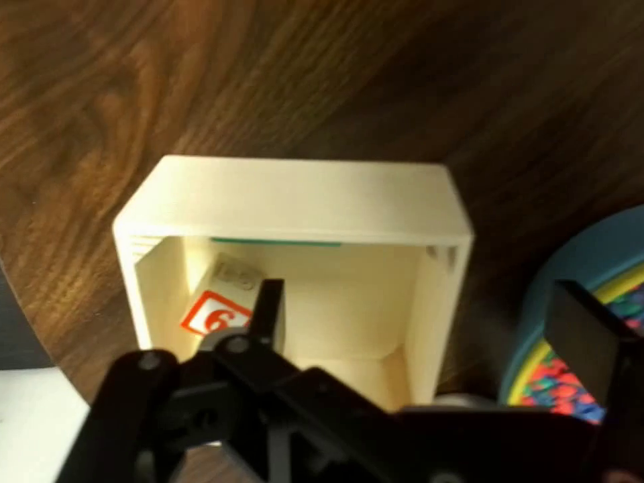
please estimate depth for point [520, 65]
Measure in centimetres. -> approximately 20.7 cm
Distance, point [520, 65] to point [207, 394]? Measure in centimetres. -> approximately 18.1 cm
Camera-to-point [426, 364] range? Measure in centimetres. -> approximately 22.4 cm
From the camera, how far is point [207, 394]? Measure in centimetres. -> approximately 11.1 cm
